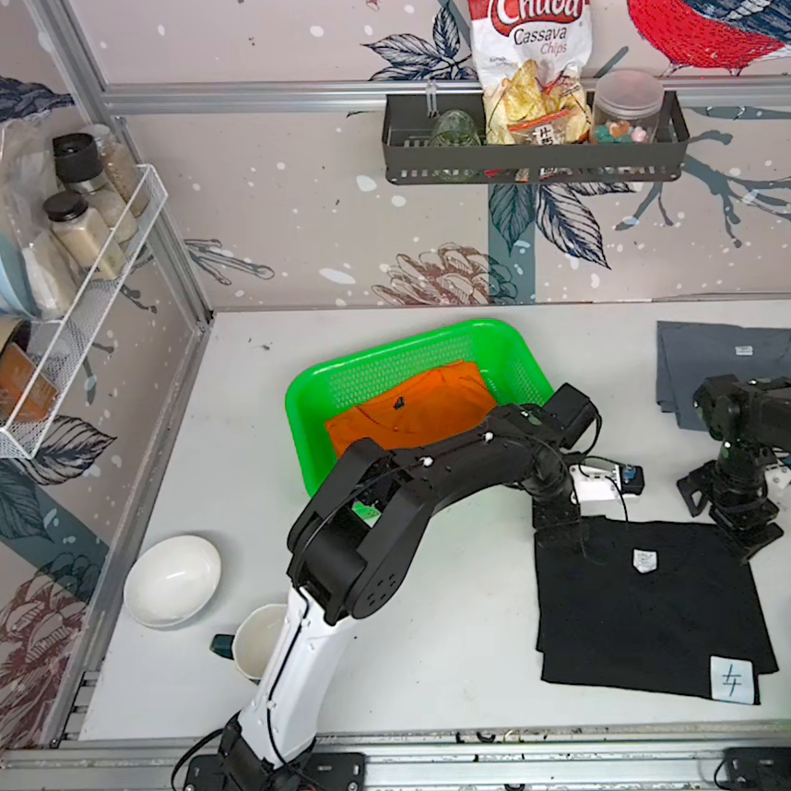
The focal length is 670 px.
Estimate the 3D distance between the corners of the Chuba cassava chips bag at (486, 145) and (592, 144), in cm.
14.6
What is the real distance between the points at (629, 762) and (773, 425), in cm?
42.5
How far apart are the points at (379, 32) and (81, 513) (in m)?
0.782
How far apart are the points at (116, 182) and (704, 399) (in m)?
0.807
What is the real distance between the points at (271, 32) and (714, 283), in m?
0.872
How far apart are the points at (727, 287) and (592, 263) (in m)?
0.271
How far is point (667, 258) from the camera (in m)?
1.236
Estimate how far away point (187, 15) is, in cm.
90.2
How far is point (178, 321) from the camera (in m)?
1.240
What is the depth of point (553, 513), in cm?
86.3
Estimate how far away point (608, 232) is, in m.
1.205
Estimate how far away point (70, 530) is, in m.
0.907
